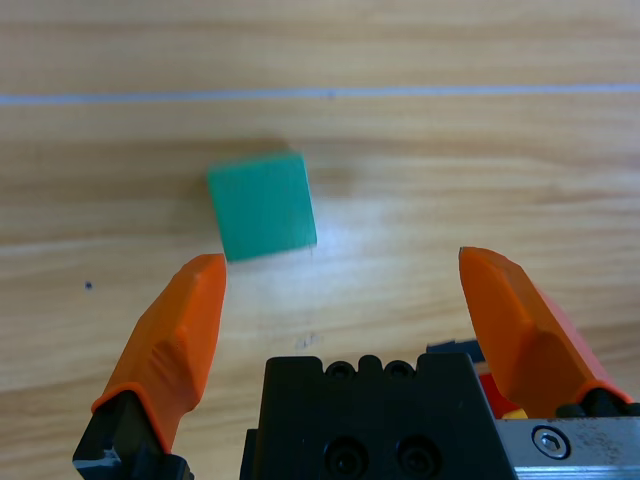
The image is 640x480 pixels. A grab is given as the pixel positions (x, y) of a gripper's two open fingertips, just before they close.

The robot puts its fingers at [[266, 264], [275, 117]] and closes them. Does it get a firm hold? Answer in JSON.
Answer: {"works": true}

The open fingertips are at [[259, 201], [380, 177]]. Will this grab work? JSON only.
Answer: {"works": false, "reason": "finger_hits_object"}

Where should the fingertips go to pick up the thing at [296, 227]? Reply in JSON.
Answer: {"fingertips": [[195, 209], [322, 185]]}

